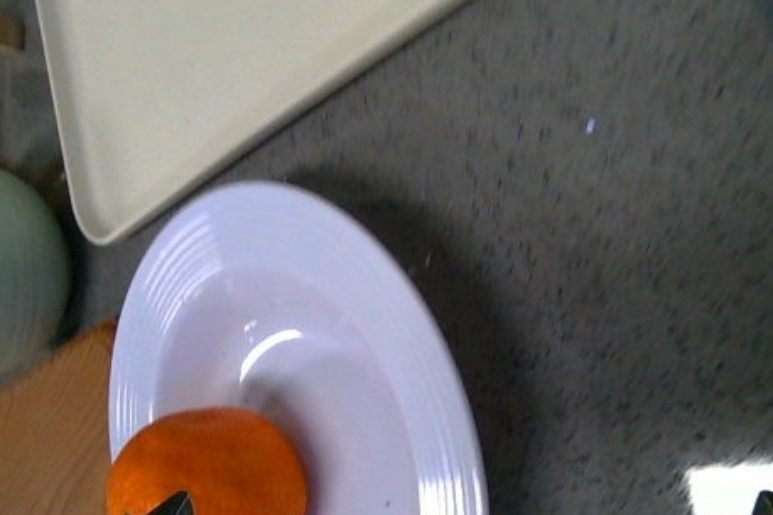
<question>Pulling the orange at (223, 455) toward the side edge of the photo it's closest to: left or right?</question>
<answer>Left</answer>
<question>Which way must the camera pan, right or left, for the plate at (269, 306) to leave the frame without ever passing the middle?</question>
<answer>Right</answer>
